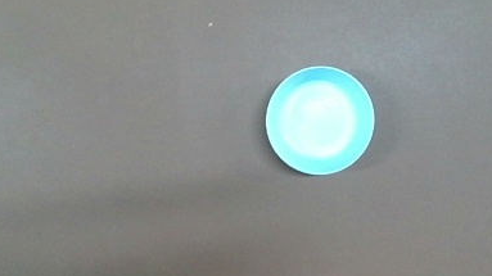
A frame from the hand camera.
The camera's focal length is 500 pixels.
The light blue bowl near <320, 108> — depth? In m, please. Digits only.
0.587
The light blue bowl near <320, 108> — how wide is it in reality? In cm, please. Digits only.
12.5
